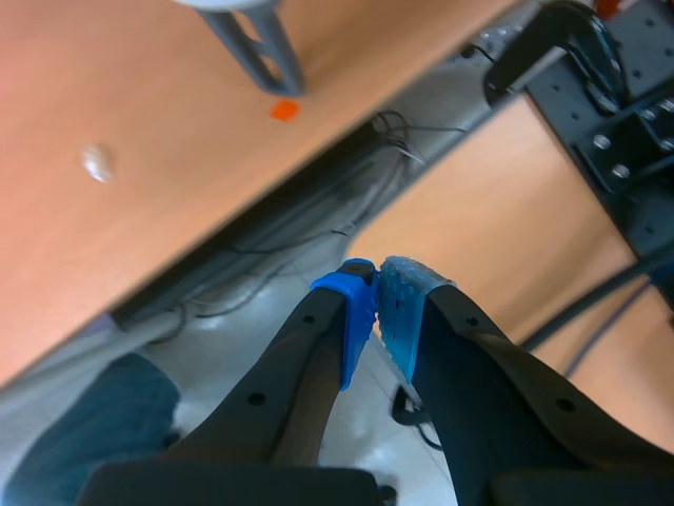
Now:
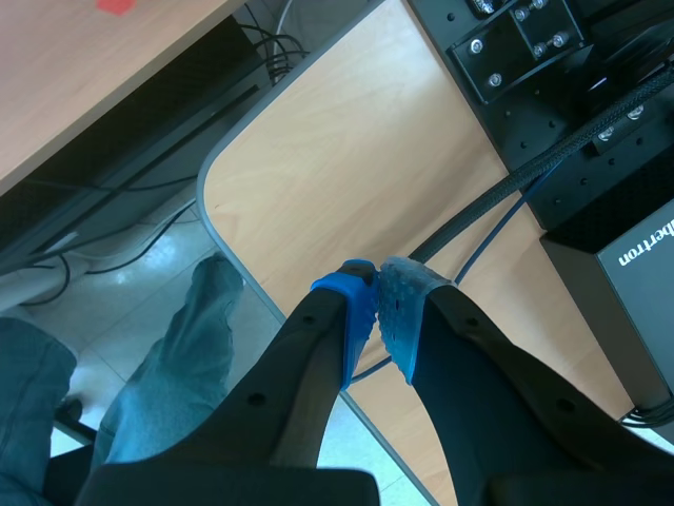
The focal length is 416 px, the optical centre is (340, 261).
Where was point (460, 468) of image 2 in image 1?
on the gripper
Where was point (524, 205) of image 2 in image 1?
[652, 287]
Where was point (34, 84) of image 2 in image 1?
[215, 175]
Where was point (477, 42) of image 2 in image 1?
[602, 138]
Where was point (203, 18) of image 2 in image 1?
[352, 120]
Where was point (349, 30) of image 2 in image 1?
[479, 128]
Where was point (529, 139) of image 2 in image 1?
[655, 224]
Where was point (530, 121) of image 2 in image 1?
[656, 207]
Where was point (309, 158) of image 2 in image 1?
[438, 238]
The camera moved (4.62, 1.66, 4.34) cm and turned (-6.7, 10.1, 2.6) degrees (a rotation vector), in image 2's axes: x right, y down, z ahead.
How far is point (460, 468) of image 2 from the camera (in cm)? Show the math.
Same point in image 1: it moves with the camera, so can't triangulate
Estimated depth ≈ 8.9 cm
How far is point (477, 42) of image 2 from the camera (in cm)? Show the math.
Same point in image 1: (602, 138)
Lens distortion: small
Corrected for the turn = (602, 138) rotated by (6.7, -10.1, -2.6) degrees = (511, 87)
Disparity in y = 87 - 42 = 45 px
Pixels from centre = 87 - 261 = -174 px
Depth = (focal length * move down - pixels from centre * move ahead) / disparity = (416 * 1.66 - (-174) * 4.34) / 45 = (690.56 - (-755.16)) / 45 = 1445.72 / 45 = 32.1 cm
